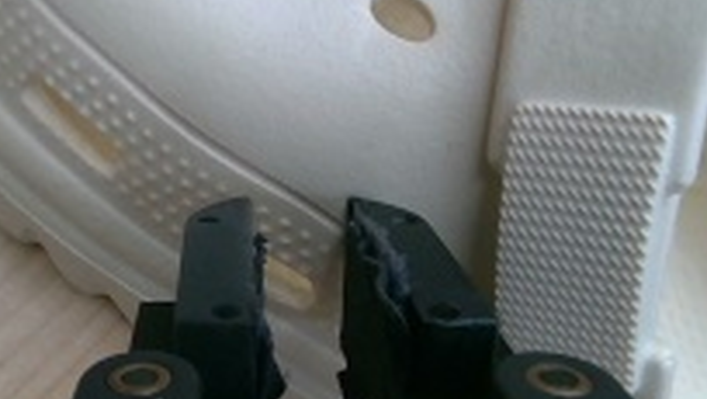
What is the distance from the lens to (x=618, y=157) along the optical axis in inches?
3.91

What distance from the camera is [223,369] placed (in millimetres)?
75

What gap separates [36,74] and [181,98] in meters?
0.025

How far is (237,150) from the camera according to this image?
0.101 m

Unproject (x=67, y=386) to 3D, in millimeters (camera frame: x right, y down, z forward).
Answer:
(-52, 34, 129)

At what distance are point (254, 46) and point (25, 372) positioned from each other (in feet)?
0.231

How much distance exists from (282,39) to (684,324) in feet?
0.416

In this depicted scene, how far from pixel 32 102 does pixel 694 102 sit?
0.310 feet

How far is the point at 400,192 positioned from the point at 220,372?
0.121 feet

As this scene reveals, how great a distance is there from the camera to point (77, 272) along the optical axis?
130 millimetres

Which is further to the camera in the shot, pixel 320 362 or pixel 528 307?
pixel 320 362

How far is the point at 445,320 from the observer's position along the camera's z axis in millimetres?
77

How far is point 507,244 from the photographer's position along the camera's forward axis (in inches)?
3.77

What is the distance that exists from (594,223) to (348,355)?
0.120 feet

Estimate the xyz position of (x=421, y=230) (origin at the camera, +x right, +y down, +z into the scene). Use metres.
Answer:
(0.008, 0.004, 0.093)

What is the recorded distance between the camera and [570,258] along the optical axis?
0.097m

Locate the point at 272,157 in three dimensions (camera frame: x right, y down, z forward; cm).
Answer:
(-1.1, -0.6, 10.1)

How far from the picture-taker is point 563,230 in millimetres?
106

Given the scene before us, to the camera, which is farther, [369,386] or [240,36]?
[240,36]

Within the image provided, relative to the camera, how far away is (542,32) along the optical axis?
0.350ft

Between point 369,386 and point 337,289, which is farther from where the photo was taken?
point 337,289
